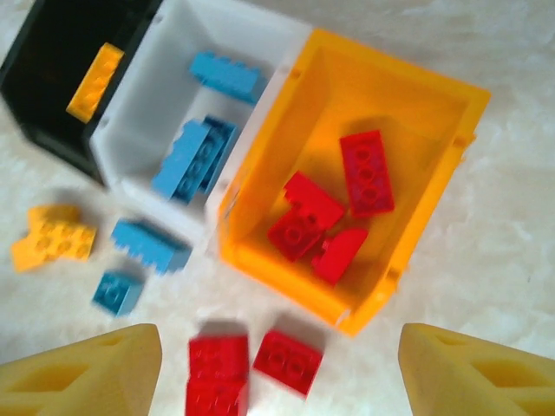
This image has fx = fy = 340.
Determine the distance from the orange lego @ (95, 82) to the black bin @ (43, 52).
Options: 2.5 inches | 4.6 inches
2.5 inches
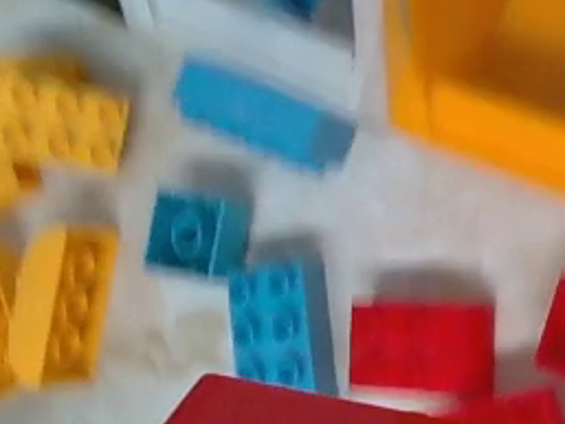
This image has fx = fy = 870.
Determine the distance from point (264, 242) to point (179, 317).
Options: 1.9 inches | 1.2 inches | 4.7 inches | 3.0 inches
1.9 inches
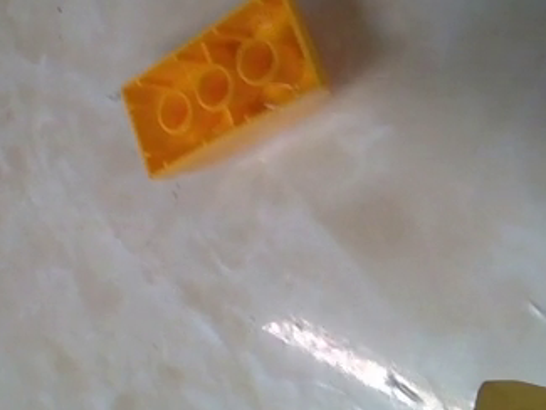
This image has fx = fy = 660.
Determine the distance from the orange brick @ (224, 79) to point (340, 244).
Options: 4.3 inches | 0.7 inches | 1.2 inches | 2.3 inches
2.3 inches
